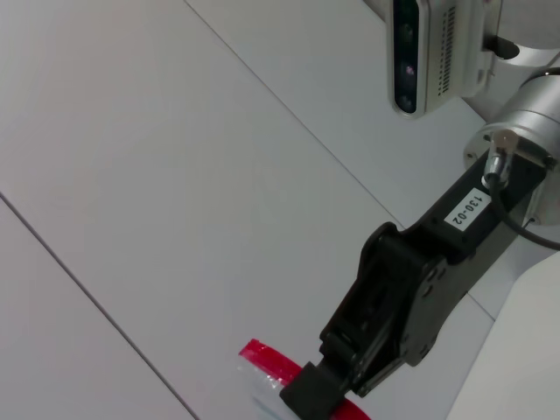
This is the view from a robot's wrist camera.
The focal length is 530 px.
Input: Checking: how far is the spot at column 527, row 285 from my camera right now?
A: 27.1 inches
B: 12.5 inches
Output: A: 27.1 inches
Input: Can you tell how far the spot at column 472, row 260 is from the camera?
A: 3.4 inches
B: 12.8 inches
C: 5.3 inches
D: 8.3 inches
Output: D: 8.3 inches
Input: Checking: how far is the spot at column 93, row 293 from my camera right now?
A: 30.3 inches
B: 18.4 inches
Output: B: 18.4 inches
Input: How far does the spot at column 143, row 268 lie from the point of view of this shot?
A: 19.7 inches
B: 34.9 inches
Output: A: 19.7 inches
Input: how far away is the spot at column 24, row 289 from the camera in this shot
A: 72.3 inches
B: 17.4 inches
C: 35.5 inches
D: 147.4 inches
Output: B: 17.4 inches
Input: Give the 3D distance separating the spot at column 472, row 260 and the spot at column 397, row 56.
A: 4.5 inches
B: 2.8 inches
C: 7.1 inches
D: 1.8 inches
Output: A: 4.5 inches
Input: how far away is the spot at column 176, row 362 from the camera in this shot
A: 18.4 inches
B: 10.2 inches
Output: A: 18.4 inches
